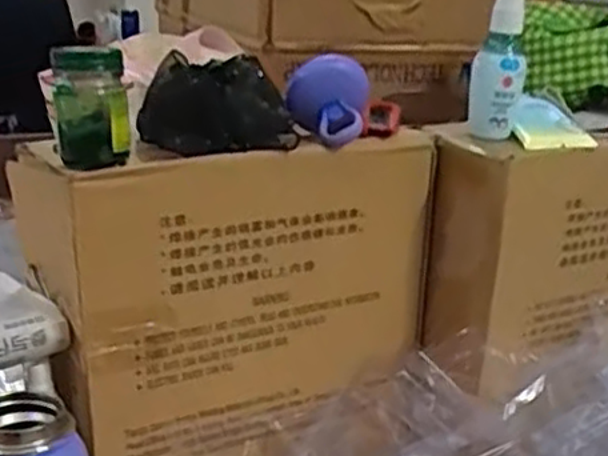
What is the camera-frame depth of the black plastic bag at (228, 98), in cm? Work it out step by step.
Edge pixels: (136, 122), (292, 122)
True span across the line of sight ~ 10.5 cm
Apparent span = 292 - 136 = 156 px
Focal length ~ 850 px
Distance from the camera = focal length * true span / apparent span = 850 * 10.5 / 156 = 57.2 cm
